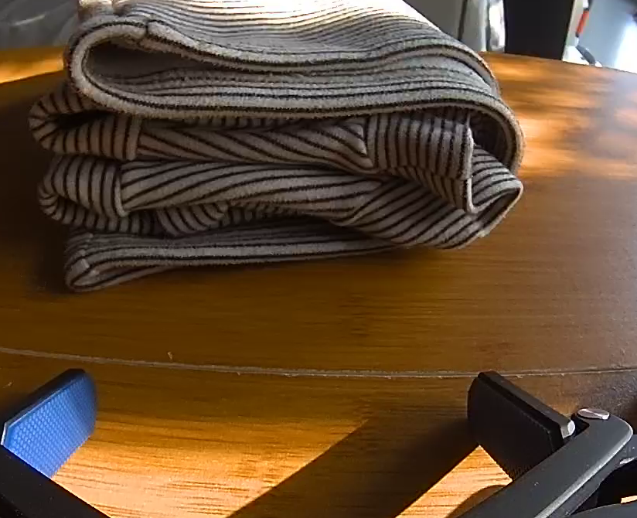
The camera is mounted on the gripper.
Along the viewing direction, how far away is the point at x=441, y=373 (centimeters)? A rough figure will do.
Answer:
17 centimeters
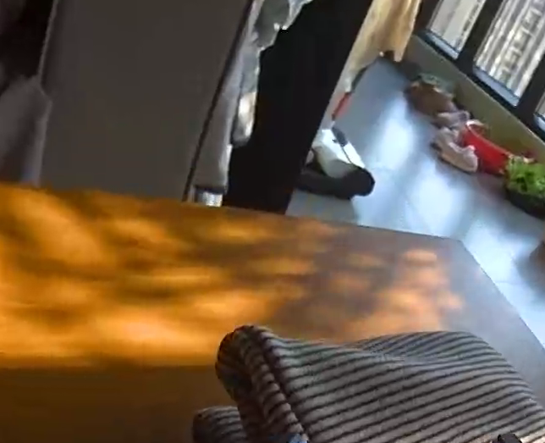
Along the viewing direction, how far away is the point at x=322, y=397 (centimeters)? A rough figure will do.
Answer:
21 centimeters
